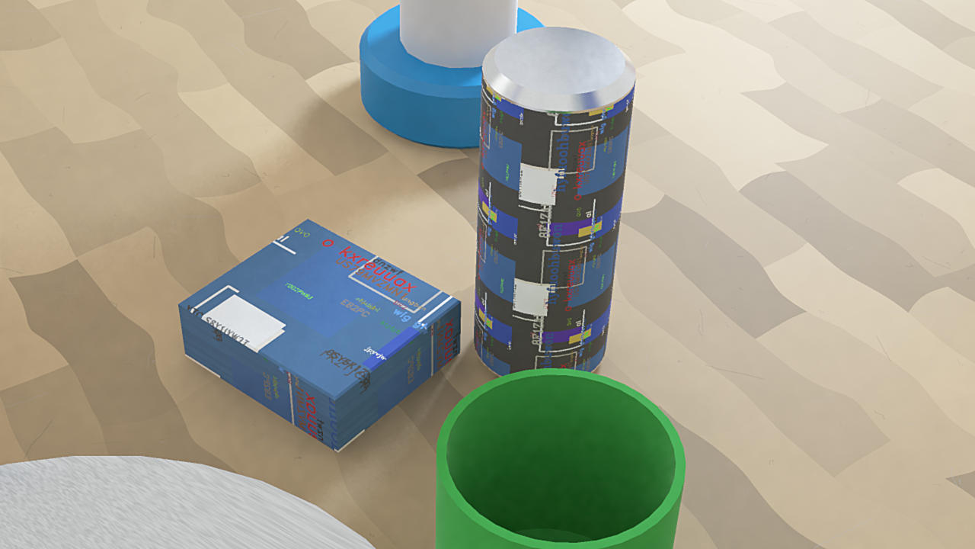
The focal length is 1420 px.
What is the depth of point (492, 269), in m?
0.524
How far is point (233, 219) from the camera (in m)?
0.632
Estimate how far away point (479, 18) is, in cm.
65.6
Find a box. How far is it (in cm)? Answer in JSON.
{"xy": [321, 332], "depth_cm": 53.3}
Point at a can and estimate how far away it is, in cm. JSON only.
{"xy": [549, 197], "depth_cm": 49.2}
